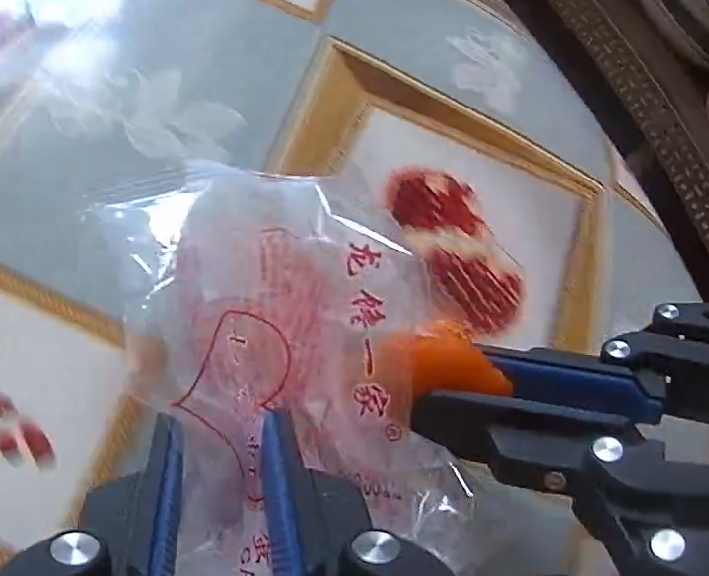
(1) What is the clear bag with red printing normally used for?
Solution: It is normally used for packaging and holding things.
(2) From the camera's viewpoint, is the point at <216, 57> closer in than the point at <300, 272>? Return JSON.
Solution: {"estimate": false}
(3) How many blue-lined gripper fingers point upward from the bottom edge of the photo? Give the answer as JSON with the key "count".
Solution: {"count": 2}
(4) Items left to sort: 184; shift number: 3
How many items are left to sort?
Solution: There are 184 items left to sort.
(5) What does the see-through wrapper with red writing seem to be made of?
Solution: It seems to be made of thin, clear plastic.
